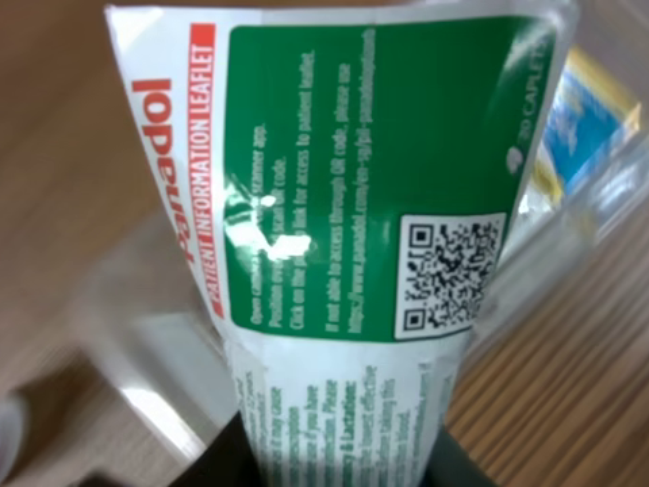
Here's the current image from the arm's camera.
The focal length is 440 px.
the point at 642,372 depth (from camera) (meters): 0.262
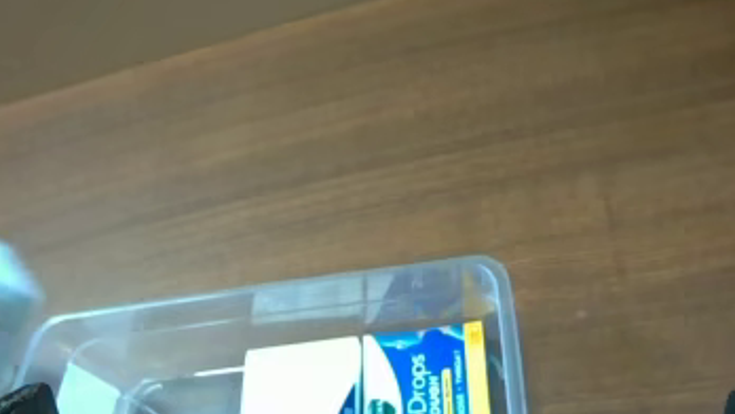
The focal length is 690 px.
the point at 727,62 depth (from camera) (meters): 0.538
